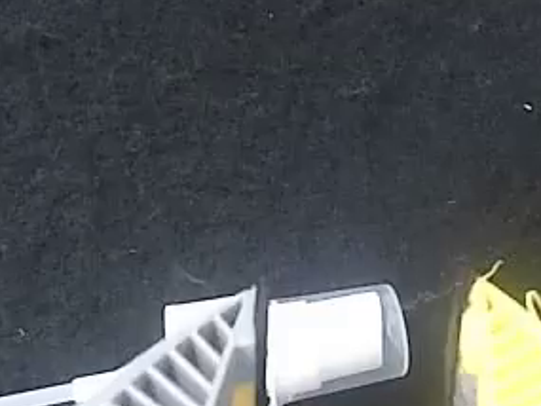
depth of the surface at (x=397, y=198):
7.5 inches
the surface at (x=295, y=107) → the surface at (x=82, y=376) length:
3.0 inches
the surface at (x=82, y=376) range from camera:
7.2 inches
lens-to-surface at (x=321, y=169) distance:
7.8 inches
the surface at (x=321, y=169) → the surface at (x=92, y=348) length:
2.5 inches
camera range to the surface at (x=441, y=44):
8.3 inches
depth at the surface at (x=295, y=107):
8.1 inches
